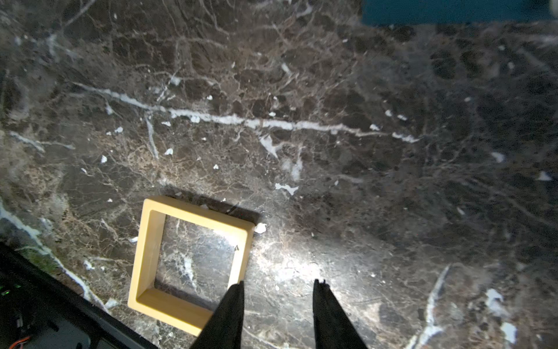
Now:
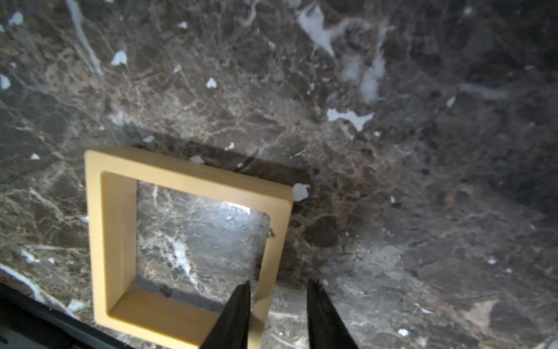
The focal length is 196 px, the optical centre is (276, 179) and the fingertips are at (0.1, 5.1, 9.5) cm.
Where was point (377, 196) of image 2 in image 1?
[304, 232]
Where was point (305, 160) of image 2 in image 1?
[264, 209]
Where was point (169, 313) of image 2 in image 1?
[177, 305]
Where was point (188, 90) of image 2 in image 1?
[203, 169]
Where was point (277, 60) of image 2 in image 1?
[249, 158]
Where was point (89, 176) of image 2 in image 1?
[143, 212]
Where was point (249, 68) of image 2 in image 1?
[235, 161]
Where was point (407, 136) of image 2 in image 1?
[316, 199]
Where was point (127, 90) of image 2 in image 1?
[170, 167]
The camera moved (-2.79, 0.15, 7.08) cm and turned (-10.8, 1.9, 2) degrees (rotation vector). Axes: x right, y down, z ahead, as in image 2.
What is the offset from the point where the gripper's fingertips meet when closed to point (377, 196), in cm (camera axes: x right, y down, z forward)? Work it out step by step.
Same point in image 1: (304, 232)
Lens distortion: small
Corrected for the turn = (304, 232) rotated by (10.8, -1.9, -2) degrees = (298, 193)
Disparity in x = 298 - 377 = -79 px
Pixels from centre = 298 - 276 = 22 px
Depth = (focal length × move right - pixels from centre × move ahead) / disparity = (196 × (-2.79) - 22 × 7.08) / (-79) = (-546.84 - 155.76) / (-79) = -702.6 / (-79) = 8.9 cm
Right of the camera = (x - centre x) × depth / focal length = (377 - 276) × 8.9 / 196 = 4.6 cm
Down from the camera = (y - centre y) × depth / focal length = (196 - 179) × 8.9 / 196 = 0.8 cm
Offset = (right, down, depth) - fingertips = (4.6, 0.8, 8.9) - (0.1, 5.1, 9.5) = (4.5, -4.3, -0.6) cm
If I closed now, would that point be between the fingertips? no
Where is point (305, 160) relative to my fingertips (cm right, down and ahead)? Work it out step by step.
Same point in image 1: (264, 209)
Lens distortion: small
Corrected for the turn = (264, 209) rotated by (10.8, -1.9, -2) degrees = (258, 172)
Disparity in x = 258 - 305 = -47 px
Pixels from centre = 258 - 276 = -18 px
Depth = (focal length × move right - pixels from centre × move ahead) / disparity = (196 × (-2.79) - (-18) × 7.08) / (-47) = (-546.84 - (-127.44)) / (-47) = -419.4 / (-47) = 8.9 cm
Right of the camera = (x - centre x) × depth / focal length = (305 - 276) × 8.9 / 196 = 1.3 cm
Down from the camera = (y - centre y) × depth / focal length = (160 - 179) × 8.9 / 196 = -0.9 cm
Offset = (right, down, depth) - fingertips = (1.3, -0.9, 8.9) - (0.1, 5.1, 9.5) = (1.2, -6.0, -0.6) cm
If I closed now, would that point be between the fingertips? no
